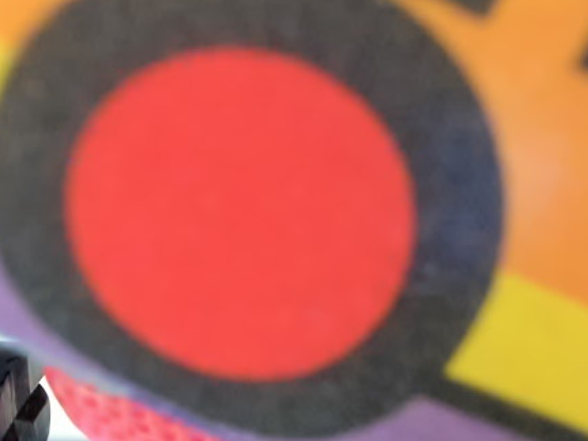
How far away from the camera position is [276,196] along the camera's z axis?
27 millimetres

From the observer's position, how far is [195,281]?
0.096 ft

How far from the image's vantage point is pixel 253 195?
28 mm

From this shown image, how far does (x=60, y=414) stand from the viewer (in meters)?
0.131

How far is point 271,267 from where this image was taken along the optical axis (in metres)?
0.029
